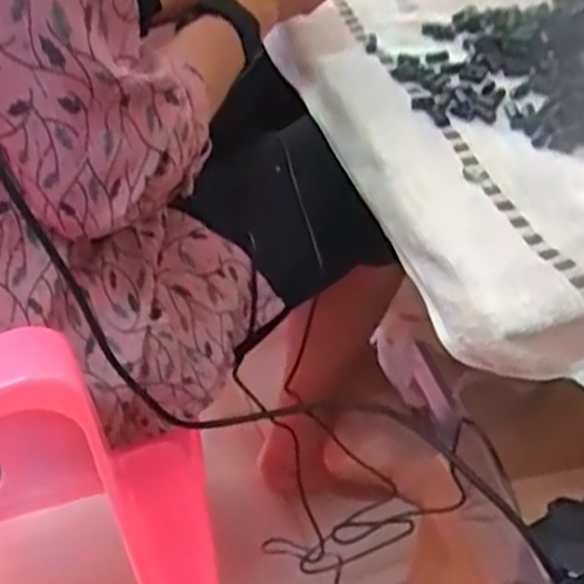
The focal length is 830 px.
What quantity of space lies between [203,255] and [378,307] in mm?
217

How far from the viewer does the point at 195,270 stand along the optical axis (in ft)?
2.020

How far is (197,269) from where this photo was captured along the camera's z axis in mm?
616

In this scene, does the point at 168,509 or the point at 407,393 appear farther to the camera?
the point at 407,393

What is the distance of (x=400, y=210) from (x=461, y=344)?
0.110 metres

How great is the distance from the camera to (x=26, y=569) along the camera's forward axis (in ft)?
2.161

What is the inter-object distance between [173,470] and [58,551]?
0.376 feet

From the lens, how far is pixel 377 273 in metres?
0.752

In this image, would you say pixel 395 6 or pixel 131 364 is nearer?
pixel 131 364

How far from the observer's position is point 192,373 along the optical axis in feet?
2.026

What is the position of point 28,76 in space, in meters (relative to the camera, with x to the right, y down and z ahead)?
(-0.141, -0.116, 0.441)

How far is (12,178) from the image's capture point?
485 millimetres

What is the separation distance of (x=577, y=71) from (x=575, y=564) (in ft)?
1.194

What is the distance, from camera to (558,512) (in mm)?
624

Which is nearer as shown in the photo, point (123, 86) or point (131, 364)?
point (123, 86)

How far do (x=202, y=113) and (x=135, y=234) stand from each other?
4.34 inches

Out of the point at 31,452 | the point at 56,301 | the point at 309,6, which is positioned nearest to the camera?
the point at 56,301

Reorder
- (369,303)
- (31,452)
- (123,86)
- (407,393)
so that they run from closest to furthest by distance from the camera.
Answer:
(123,86)
(31,452)
(369,303)
(407,393)

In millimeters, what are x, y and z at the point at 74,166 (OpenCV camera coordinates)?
(-125, -72, 473)

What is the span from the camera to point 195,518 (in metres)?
0.706

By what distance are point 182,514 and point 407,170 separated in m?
0.338

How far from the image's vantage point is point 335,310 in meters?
0.749

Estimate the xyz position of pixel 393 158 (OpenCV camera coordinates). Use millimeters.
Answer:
(72, -97, 622)
